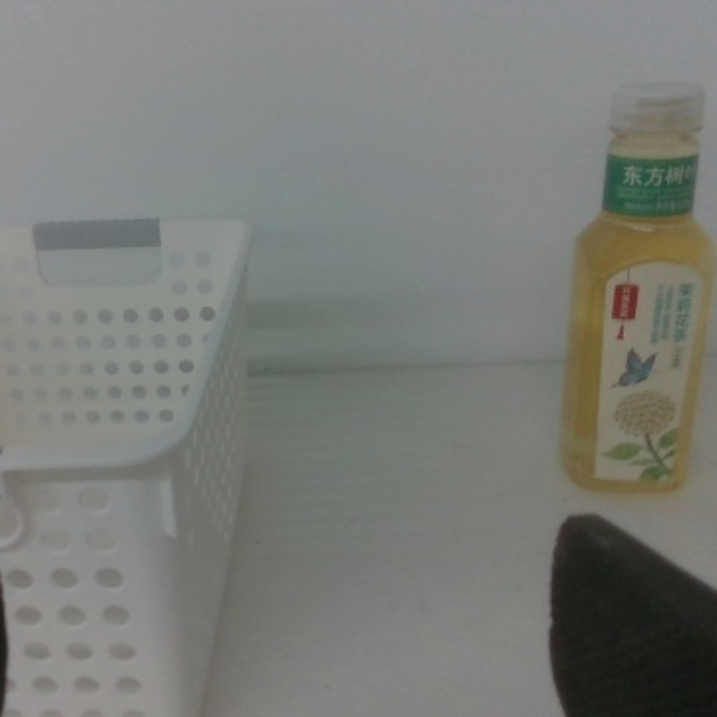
How far left or right of the fingertips is the bottle seen at (644, 247)? Just about 18.3 centimeters right.
Estimate the camera's range to the bottle seen at (644, 247). That's 42.9 centimeters.
